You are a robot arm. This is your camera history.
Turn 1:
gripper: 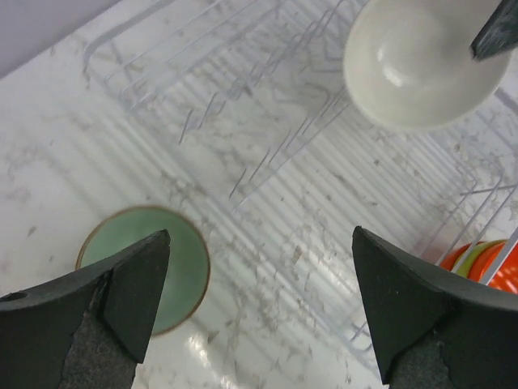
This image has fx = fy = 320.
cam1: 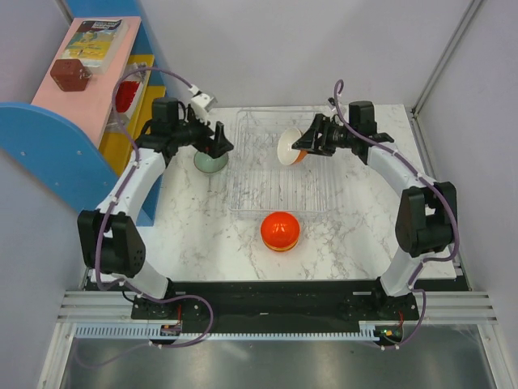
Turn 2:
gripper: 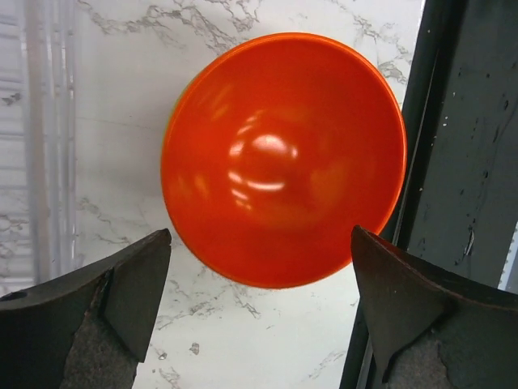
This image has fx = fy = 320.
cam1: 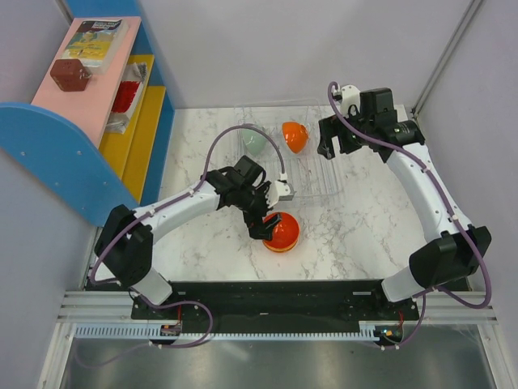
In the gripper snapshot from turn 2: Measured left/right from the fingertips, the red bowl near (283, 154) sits 1.3 cm right.
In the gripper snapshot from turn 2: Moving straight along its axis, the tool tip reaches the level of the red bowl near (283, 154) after 5.6 cm.
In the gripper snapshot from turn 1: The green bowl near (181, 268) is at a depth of 34.8 cm.
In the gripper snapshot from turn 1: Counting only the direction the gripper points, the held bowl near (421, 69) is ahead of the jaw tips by 17.5 cm.
